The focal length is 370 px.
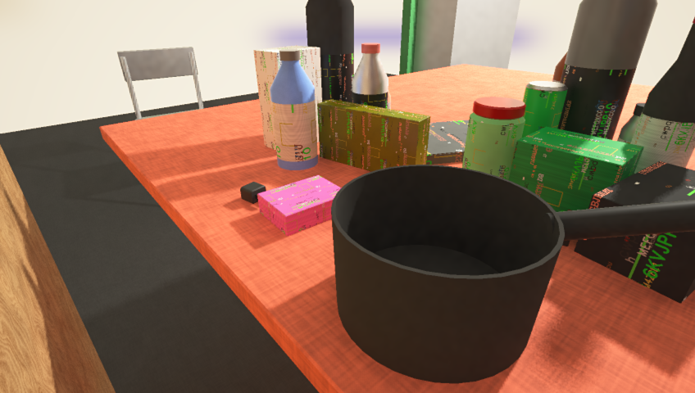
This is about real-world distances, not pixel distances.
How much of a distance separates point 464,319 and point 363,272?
0.068m

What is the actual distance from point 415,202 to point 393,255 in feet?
0.192

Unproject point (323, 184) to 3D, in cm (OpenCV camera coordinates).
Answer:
(-3.1, -1.5, 47.9)

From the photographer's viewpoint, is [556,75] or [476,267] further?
[556,75]

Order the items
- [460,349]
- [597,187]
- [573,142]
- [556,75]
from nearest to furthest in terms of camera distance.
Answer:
1. [460,349]
2. [597,187]
3. [573,142]
4. [556,75]

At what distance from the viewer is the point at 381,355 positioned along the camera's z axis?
266 millimetres

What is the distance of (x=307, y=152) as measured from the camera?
1.917 ft

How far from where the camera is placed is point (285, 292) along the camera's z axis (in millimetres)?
339

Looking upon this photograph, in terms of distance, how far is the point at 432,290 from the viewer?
21.9 centimetres

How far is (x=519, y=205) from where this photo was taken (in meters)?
0.319

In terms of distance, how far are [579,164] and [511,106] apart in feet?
0.324

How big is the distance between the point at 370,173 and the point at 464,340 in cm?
16.5

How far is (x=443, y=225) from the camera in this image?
38.2cm

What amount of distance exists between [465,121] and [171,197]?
571 millimetres

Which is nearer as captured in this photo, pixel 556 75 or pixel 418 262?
pixel 418 262

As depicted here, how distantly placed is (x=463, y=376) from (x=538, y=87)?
412mm

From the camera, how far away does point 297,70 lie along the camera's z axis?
540mm

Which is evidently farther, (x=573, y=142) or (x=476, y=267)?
(x=573, y=142)

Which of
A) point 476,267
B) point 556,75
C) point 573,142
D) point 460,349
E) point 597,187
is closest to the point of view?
point 460,349

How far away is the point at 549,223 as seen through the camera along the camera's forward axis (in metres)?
0.276

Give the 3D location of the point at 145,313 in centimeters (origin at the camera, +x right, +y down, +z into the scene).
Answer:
(-79.8, 46.1, 145.7)

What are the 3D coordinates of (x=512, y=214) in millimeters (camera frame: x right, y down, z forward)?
(146, 16, 327)

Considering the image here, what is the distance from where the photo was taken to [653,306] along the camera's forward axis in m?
0.320
